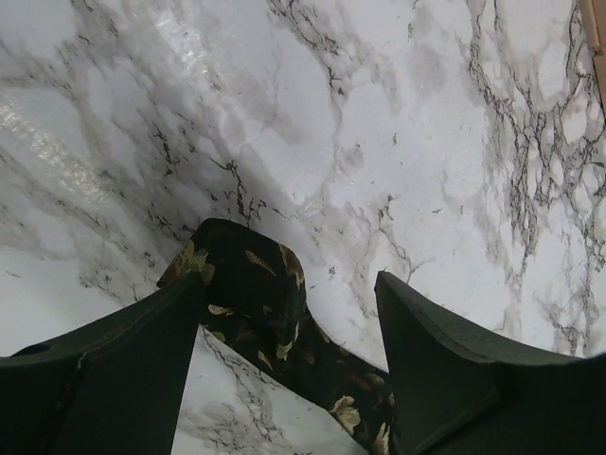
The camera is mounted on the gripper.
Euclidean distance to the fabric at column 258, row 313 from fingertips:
0.03 meters
